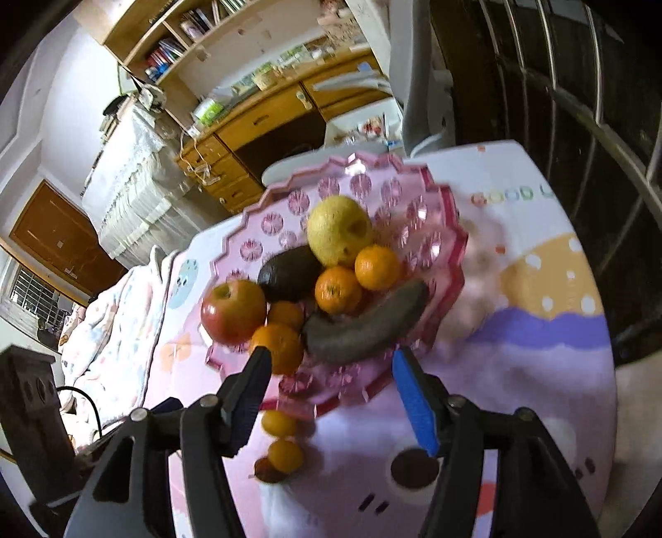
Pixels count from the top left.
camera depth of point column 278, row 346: 19.2 cm.
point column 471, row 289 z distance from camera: 20.6 cm.
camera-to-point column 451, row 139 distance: 42.7 cm.
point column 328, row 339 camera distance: 18.5 cm.
